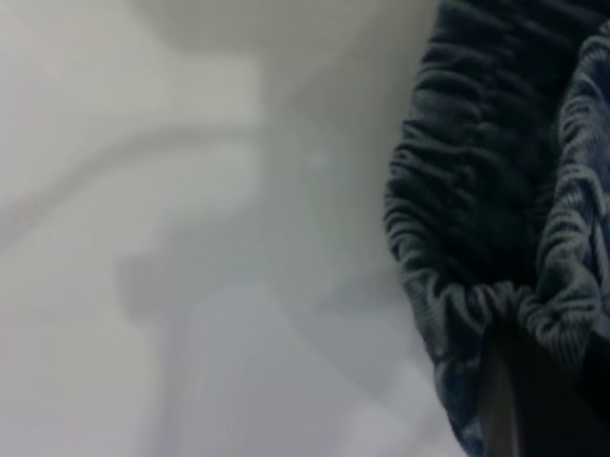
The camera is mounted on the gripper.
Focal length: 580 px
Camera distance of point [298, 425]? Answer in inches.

6.2 inches from the camera.

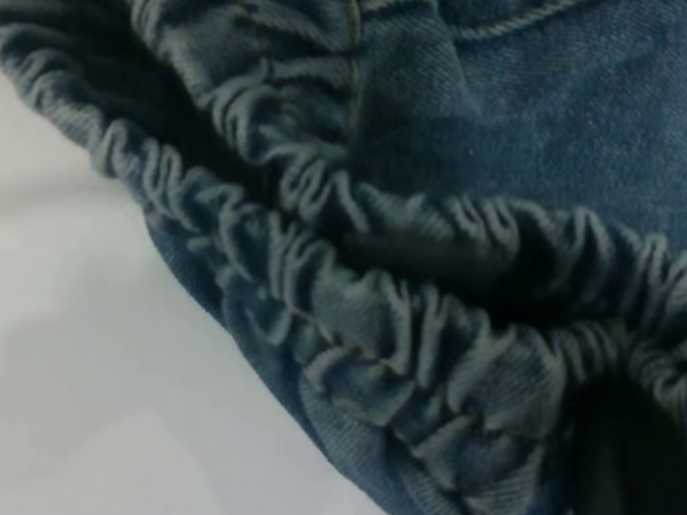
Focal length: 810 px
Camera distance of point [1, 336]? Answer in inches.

6.0 inches from the camera.

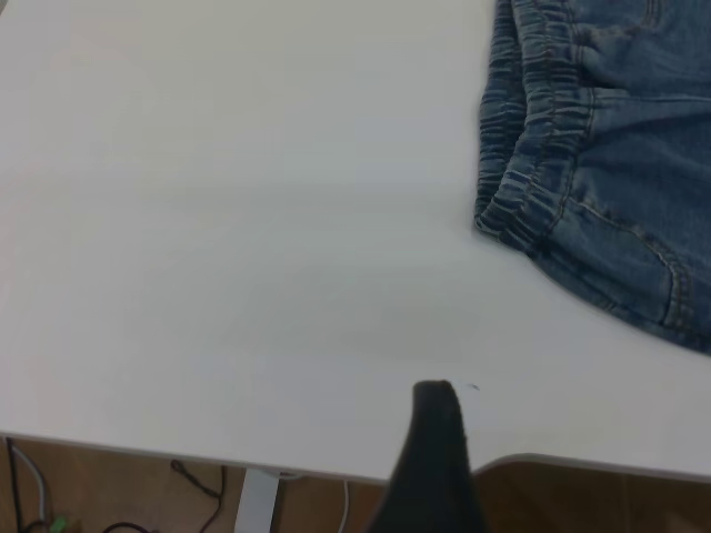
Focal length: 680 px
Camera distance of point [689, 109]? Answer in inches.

18.7 inches from the camera.

